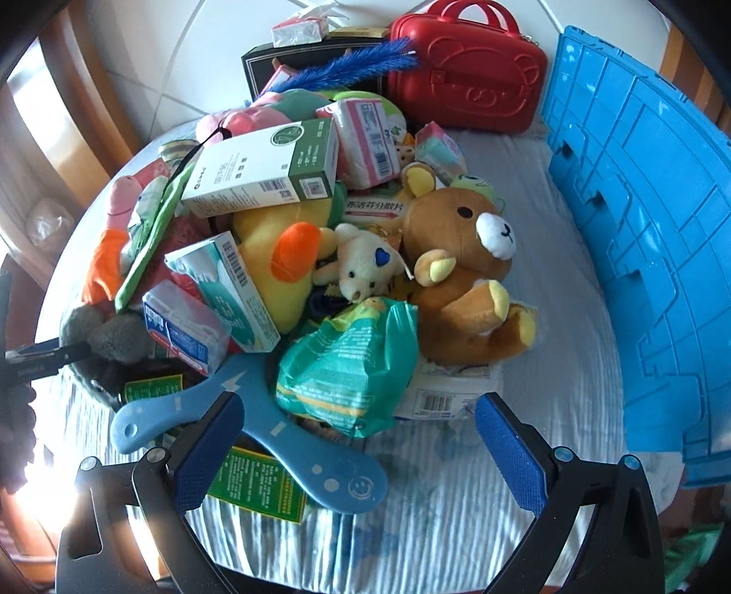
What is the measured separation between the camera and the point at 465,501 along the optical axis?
20.6 centimetres

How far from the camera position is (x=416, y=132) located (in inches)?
16.86

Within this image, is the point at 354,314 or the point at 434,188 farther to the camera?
the point at 434,188

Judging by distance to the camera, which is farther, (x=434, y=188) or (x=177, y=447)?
(x=434, y=188)

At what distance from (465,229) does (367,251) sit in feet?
0.297

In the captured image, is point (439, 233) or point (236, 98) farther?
point (236, 98)

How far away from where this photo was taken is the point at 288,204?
23.2 cm

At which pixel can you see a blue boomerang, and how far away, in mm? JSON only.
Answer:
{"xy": [256, 429], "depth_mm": 193}

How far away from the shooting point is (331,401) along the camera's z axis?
0.563 feet

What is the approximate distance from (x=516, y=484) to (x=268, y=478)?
18.1cm

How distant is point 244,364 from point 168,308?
3.45 inches

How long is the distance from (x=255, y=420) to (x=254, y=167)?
0.209 metres

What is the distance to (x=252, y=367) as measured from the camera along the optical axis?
239mm

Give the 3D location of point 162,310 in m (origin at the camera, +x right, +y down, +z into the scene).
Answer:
(-0.176, 0.000, 0.206)

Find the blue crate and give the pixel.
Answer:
[639,237]

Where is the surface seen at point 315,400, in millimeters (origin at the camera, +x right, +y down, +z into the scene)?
(-30, 59, 178)

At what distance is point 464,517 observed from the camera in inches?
7.84

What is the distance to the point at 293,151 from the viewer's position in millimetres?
207

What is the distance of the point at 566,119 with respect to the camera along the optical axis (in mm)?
274

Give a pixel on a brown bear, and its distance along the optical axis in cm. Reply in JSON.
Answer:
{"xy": [467, 278], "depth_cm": 22.6}
